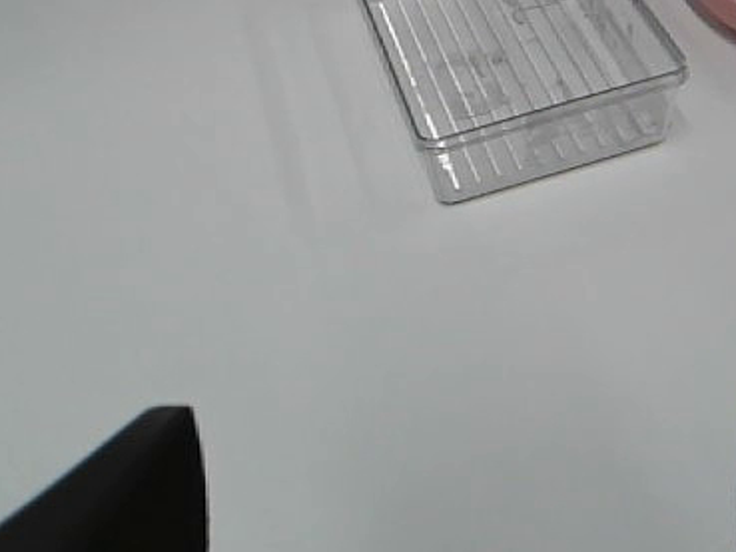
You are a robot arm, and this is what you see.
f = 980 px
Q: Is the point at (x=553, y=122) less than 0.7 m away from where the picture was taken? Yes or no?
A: yes
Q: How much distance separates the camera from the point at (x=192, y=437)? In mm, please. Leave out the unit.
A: 120
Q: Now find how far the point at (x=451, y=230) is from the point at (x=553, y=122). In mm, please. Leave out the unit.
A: 70
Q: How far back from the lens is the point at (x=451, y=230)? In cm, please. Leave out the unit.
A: 46.5
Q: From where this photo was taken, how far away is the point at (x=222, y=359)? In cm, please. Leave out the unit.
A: 44.1
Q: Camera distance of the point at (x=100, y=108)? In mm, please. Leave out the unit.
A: 557
